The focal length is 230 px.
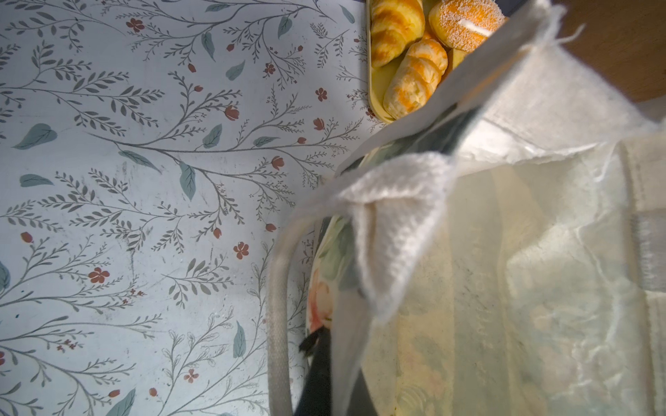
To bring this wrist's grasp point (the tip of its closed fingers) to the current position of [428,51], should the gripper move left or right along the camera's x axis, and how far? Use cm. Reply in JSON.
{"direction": "right", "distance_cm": 13.2}

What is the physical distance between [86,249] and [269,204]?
0.174m

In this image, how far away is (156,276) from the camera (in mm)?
237

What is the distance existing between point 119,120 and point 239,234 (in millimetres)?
163

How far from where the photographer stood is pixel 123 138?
0.241 metres

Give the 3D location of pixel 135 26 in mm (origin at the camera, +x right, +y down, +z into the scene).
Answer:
(-216, -186, 255)

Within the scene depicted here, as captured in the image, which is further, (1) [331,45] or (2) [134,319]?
(1) [331,45]

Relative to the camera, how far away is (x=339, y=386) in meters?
0.065

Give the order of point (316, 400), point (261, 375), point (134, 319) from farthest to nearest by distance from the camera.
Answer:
point (261, 375) > point (134, 319) > point (316, 400)

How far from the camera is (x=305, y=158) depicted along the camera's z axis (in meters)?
0.298

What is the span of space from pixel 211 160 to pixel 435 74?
307 millimetres

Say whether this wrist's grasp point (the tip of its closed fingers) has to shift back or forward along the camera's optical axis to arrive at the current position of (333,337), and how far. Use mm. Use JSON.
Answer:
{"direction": "back", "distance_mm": 20}

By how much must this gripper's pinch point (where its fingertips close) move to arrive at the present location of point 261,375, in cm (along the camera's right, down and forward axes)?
(-7.9, 12.1, 16.3)

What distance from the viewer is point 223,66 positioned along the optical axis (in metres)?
0.279

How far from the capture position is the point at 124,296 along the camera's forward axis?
22.7 centimetres

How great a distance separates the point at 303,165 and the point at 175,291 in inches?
7.45

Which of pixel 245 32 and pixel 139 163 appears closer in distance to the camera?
pixel 139 163

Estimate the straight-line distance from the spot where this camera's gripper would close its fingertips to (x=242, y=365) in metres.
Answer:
0.215

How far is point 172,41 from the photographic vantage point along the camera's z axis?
0.265 m

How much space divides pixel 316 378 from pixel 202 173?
0.822 feet

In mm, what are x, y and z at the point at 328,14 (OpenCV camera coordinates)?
(-7, -257, 331)

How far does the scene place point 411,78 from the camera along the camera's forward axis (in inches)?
11.95

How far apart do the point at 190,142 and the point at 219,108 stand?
0.050 meters

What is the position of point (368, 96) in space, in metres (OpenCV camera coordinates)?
(0.049, -0.146, 0.324)

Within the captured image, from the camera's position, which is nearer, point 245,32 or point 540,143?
point 540,143

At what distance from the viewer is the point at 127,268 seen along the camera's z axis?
231mm

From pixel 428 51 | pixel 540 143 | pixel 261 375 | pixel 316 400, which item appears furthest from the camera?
pixel 428 51
